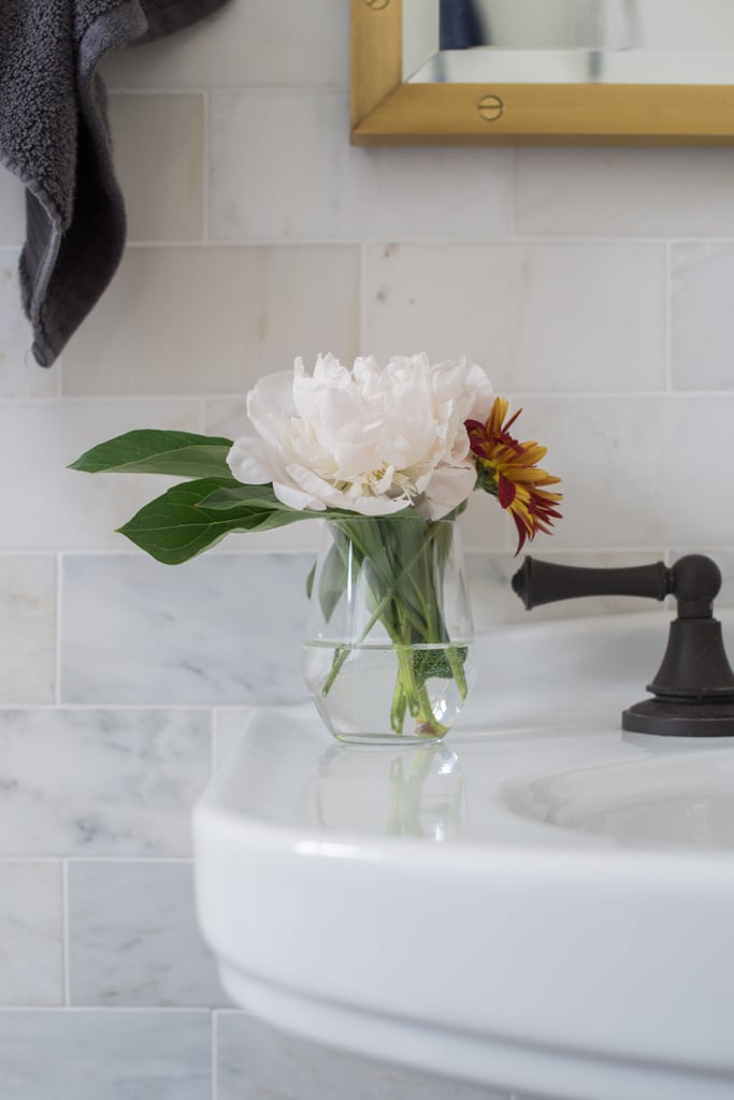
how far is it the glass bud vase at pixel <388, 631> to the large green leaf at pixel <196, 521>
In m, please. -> 0.098m
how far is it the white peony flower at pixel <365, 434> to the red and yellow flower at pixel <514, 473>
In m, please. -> 0.083m
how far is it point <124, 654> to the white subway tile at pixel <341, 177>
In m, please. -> 0.291m
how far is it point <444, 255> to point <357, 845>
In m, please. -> 0.451m
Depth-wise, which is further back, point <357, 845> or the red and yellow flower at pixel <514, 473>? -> The red and yellow flower at pixel <514, 473>
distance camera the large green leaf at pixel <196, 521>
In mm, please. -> 671mm
